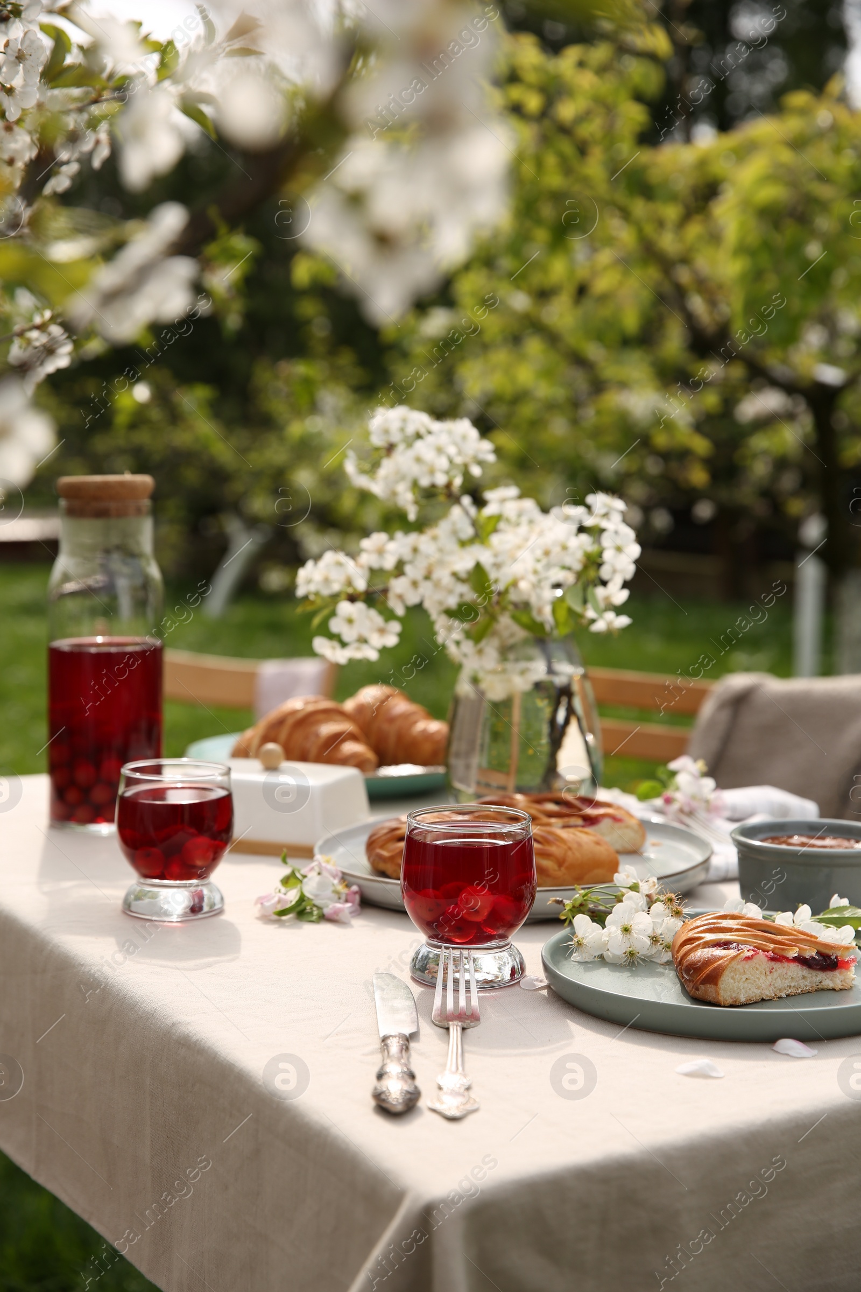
### teleop here, will the glass carafe located at (101, 646) fit between the pads at 0.05 metres open?
(A) No
(B) Yes
A

### Quick check: width of the red fruit drink located at (99, 721)?
(A) 0.04 metres
(B) 0.08 metres
B

### Let's figure out how wide the drinking glass located at (468, 886) is.
(A) 0.07 metres
(B) 0.14 metres
(C) 0.04 metres
(D) 0.02 metres
A

### How far is the white napkin located at (723, 824) from where the picture was taken?
(A) 1.35 metres
(B) 2.80 metres
A

### Along the viewing direction, how far away is the drinking glass located at (468, 886)?
(A) 2.10 metres
(B) 1.01 metres
B

### Which measures more along its longest side: the teal ceramic plate located at (655, 859) or the red fruit drink located at (99, 721)?
(A) the teal ceramic plate
(B) the red fruit drink
A

